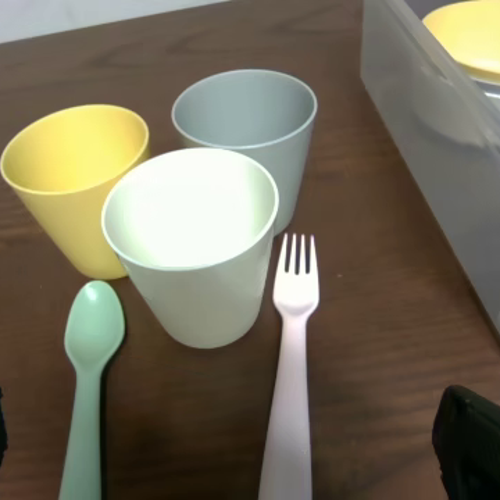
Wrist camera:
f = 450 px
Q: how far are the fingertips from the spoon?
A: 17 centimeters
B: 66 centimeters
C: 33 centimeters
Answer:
A
